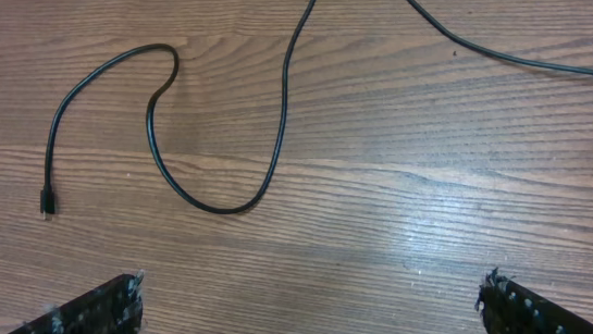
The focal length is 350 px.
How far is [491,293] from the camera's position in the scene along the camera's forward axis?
0.295 ft

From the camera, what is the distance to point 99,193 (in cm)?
33.8

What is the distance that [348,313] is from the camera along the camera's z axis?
0.270 m

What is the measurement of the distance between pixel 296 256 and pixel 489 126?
0.191 metres

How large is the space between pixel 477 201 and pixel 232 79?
24.1 cm

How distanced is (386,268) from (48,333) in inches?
9.47

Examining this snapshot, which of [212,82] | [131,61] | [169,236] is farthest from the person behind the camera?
[131,61]

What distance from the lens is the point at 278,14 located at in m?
0.348

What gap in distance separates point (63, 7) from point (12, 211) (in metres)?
0.228

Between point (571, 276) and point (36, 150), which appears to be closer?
point (571, 276)

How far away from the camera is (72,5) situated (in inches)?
15.85

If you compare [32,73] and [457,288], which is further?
[32,73]

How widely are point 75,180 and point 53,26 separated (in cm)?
18.4

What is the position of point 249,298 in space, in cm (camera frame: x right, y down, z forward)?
(-3.8, 10.7, 28.8)

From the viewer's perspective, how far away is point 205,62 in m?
0.351

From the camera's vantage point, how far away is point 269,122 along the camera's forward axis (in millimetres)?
322

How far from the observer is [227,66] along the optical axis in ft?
1.129

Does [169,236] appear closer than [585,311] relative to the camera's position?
No

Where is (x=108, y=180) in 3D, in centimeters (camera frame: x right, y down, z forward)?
(-17.6, 1.2, 34.0)

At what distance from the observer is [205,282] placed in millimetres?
298

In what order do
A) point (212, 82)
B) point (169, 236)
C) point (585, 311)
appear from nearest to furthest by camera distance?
point (585, 311), point (169, 236), point (212, 82)

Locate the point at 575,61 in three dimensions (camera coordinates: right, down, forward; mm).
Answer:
(232, -88, 280)
